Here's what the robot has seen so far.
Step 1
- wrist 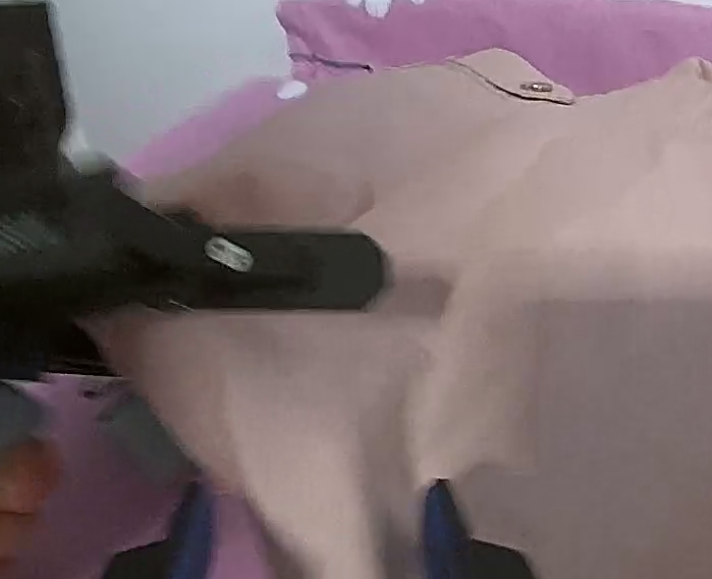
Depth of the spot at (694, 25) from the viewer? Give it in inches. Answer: Around 11.1 inches.
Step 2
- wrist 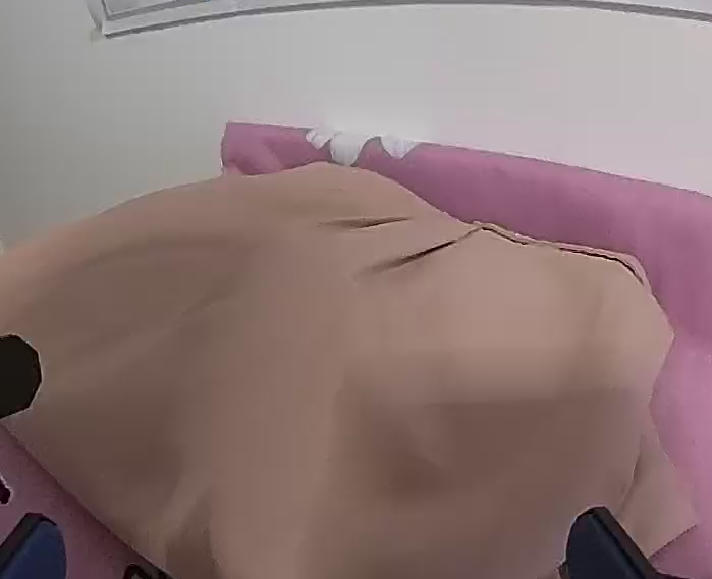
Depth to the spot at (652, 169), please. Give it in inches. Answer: Roughly 9.7 inches from the viewpoint.
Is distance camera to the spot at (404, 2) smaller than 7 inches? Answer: No
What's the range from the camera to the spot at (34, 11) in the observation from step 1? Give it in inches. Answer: 6.8 inches or so.
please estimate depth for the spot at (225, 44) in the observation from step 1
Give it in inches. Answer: I'd say 26.2 inches.
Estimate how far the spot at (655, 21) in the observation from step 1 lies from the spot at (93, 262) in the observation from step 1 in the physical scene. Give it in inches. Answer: Best guess: 12.5 inches.
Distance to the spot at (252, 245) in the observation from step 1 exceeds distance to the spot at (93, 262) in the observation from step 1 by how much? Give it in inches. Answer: Looks like 0.9 inches.
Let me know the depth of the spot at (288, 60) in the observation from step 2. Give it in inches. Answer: The spot at (288, 60) in the observation from step 2 sits about 14.8 inches away.
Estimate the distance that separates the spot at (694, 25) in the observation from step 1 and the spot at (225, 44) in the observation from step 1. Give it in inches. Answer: Estimated: 20.5 inches.
